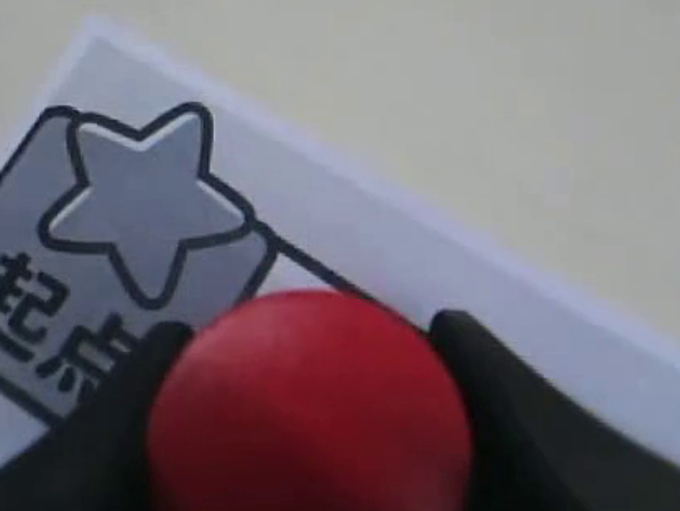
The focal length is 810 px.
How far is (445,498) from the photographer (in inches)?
3.49

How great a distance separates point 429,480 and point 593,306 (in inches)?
2.64

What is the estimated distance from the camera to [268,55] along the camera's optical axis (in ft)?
0.50

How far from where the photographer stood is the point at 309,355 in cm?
8.9

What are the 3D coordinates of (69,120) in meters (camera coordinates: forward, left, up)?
(0.151, 0.052, 0.026)

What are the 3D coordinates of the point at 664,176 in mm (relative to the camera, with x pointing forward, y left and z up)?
(147, -57, 14)

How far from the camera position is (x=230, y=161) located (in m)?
0.15

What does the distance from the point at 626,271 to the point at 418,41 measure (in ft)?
0.18

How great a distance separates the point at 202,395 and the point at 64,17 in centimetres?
9.9

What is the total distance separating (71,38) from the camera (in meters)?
0.15

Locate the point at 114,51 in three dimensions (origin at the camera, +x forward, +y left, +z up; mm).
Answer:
(153, 44, 40)

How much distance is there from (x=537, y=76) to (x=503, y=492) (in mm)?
89

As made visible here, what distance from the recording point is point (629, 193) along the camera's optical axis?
14.7cm

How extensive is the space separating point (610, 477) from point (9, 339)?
108 millimetres

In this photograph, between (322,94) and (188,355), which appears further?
(322,94)

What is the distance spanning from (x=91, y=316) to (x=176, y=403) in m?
0.06

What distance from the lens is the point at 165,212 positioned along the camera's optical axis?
5.81 inches

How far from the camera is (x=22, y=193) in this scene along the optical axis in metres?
0.15

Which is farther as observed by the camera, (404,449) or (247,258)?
(247,258)

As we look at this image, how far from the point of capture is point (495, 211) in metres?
0.15
